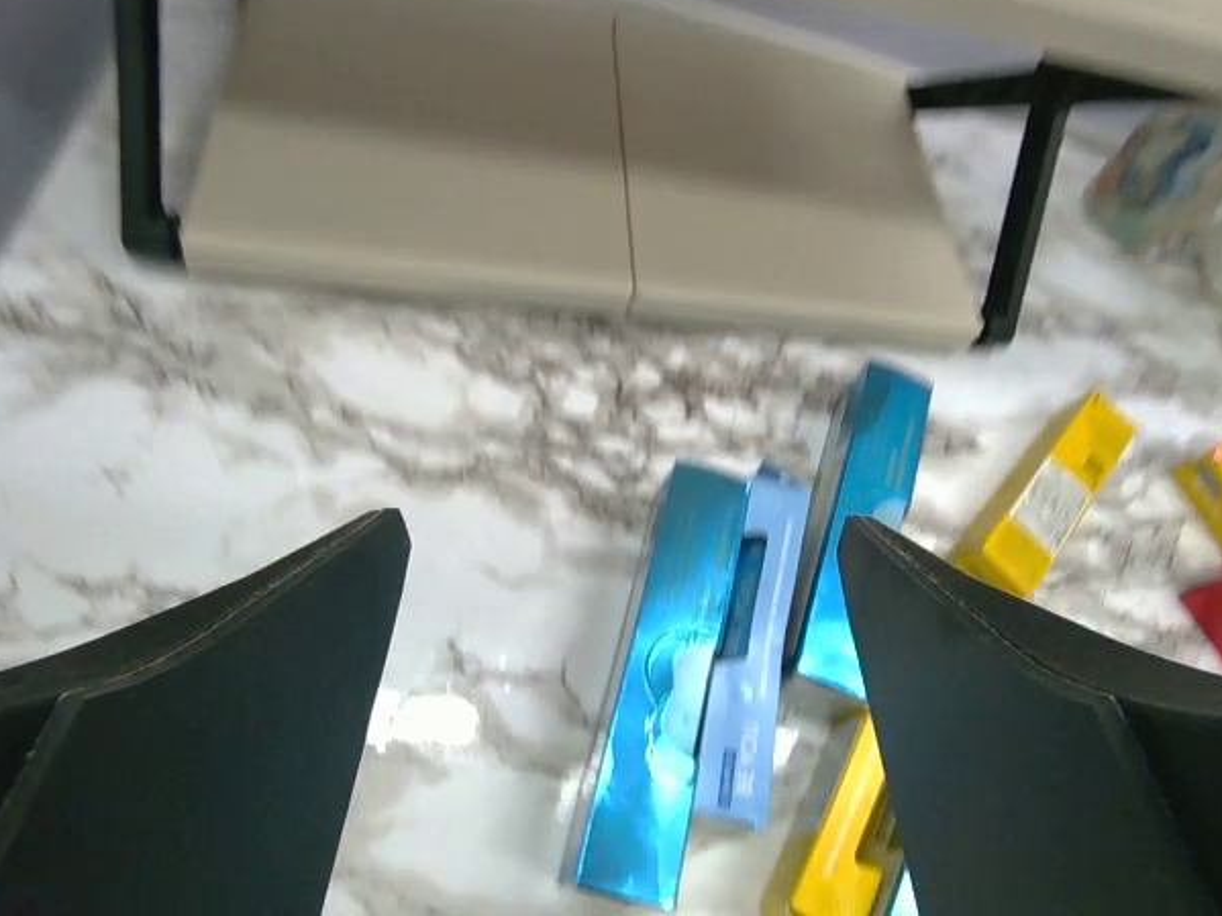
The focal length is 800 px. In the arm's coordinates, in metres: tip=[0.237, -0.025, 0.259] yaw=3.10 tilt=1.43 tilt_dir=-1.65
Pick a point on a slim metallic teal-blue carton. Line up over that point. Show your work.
Slim metallic teal-blue carton: pixel (627, 845)
Where the gripper would land: (487, 756)
Gap right in the image ≈ 0.052 m
Gap up in the image ≈ -0.037 m
Image right, in the arm's axes = (cos(yaw), sin(yaw)) = (cos(3.10), sin(3.10)) = (-0.999, 0.042)
Image up, in the arm's axes = (-sin(yaw), cos(yaw)) = (-0.042, -0.999)
Move = gap right · image right + gap up · image up = 0.052 · (-0.999, 0.042) + (-0.037) · (-0.042, -0.999) = (-0.050, 0.039) m
Target = tip + move = (0.237, -0.025) + (-0.050, 0.039) = (0.187, 0.014) m
Distance to move = √((-0.050)² + 0.039²) = 0.063 m
Lined up already (within 0.02 m)? 0.063 ≥ 0.02, so no
